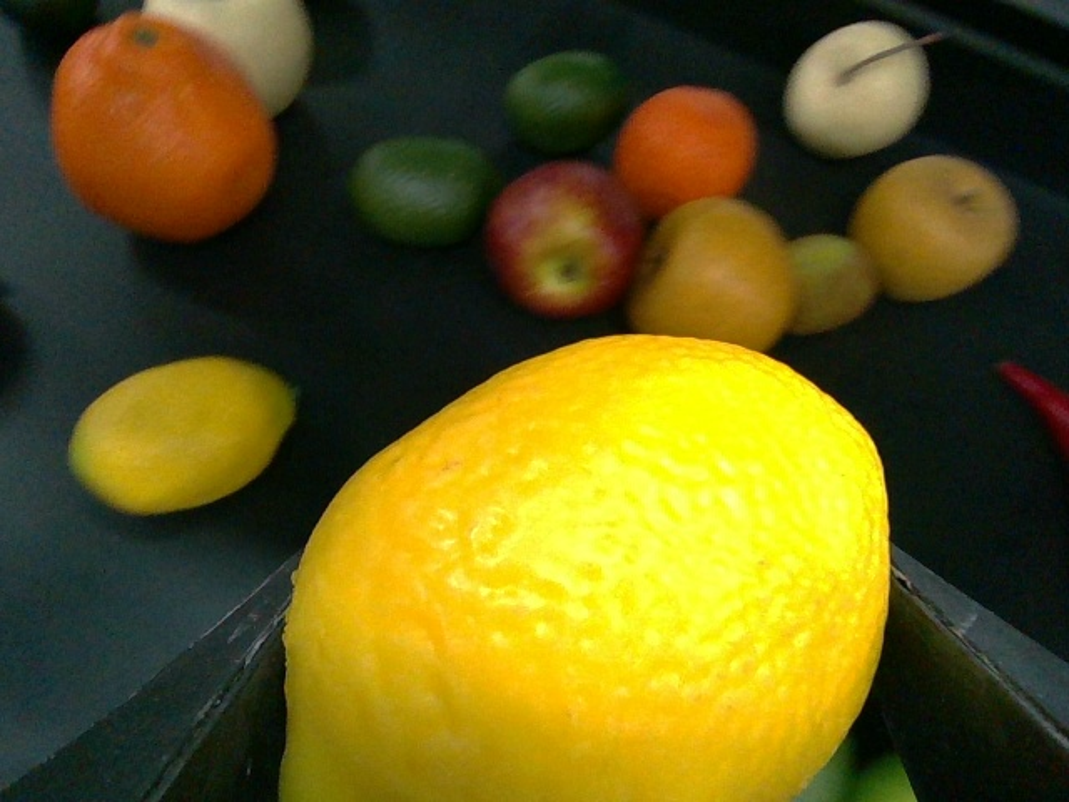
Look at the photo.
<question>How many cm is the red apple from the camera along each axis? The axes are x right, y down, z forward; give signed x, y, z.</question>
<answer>(1.6, -8.1, 31.9)</answer>
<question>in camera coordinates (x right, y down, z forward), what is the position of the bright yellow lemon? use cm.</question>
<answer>(0.6, 1.5, 6.2)</answer>
